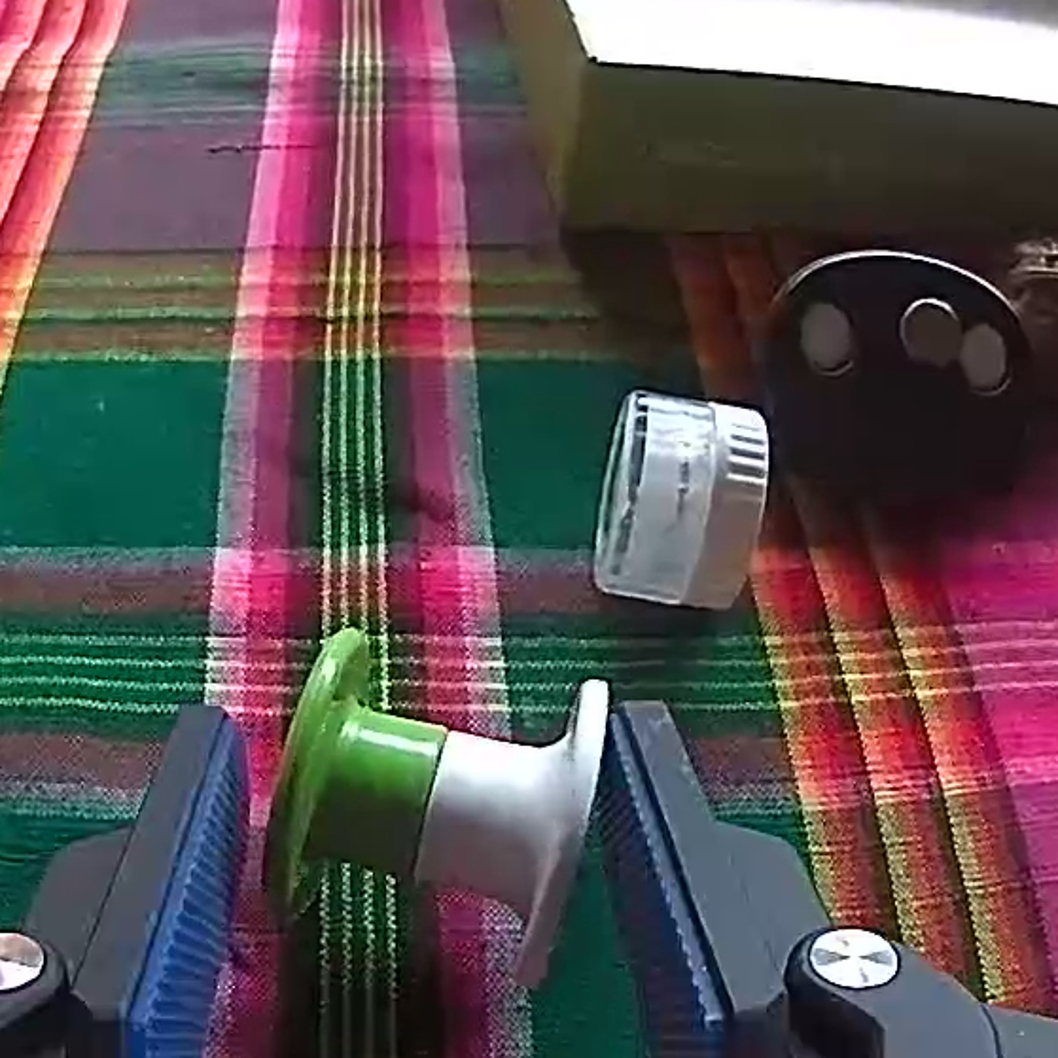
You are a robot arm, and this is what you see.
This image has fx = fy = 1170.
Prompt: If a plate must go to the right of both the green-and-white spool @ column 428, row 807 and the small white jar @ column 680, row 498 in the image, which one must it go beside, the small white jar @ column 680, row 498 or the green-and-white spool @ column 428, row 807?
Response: The small white jar.

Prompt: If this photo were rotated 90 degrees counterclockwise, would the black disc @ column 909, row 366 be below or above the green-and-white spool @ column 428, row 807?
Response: Above.

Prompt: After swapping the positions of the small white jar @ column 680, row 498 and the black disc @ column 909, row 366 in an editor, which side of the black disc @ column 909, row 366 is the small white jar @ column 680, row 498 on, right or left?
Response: Right.

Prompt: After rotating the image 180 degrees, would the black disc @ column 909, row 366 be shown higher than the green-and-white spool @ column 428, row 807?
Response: No.

